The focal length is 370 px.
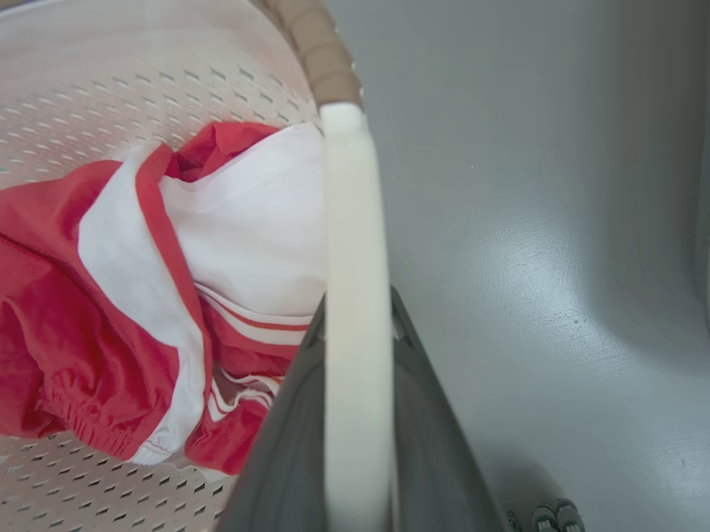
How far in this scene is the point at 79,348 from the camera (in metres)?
0.169

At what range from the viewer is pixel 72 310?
17.7 cm

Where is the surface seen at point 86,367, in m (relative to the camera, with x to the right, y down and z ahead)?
(-0.128, 0.049, 0.168)

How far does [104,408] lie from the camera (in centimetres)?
16.9

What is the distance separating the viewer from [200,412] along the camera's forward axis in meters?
0.180

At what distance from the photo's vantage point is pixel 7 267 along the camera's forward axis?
0.562 feet

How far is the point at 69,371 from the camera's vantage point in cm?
16.6

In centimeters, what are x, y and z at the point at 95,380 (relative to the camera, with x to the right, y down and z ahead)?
(-12.5, 5.5, 17.0)

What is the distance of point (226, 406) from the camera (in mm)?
180

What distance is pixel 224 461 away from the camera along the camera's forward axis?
18.7 cm

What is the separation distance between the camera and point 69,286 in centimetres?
18.0
